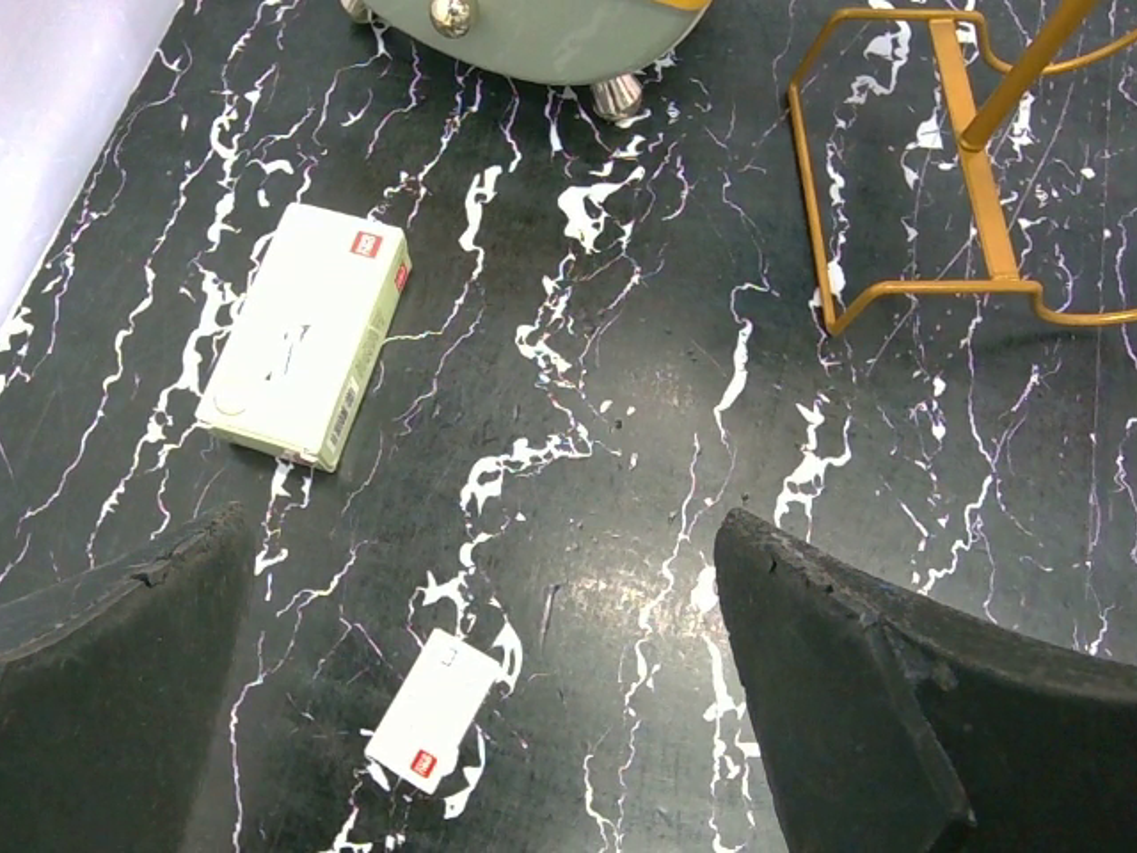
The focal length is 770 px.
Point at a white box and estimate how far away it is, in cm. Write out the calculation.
Pixel: (290, 377)
Edges: (262, 451), (351, 217)
Span in the image = sqrt((351 - 262)^2 + (451 - 217)^2) = 250 px
True span ≈ 11.3 cm
Depth = focal length * true span / span in the image = 770 * 11.3 / 250 = 34.8 cm
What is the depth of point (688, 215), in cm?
38.5
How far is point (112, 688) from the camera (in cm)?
9.4
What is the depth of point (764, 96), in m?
0.41
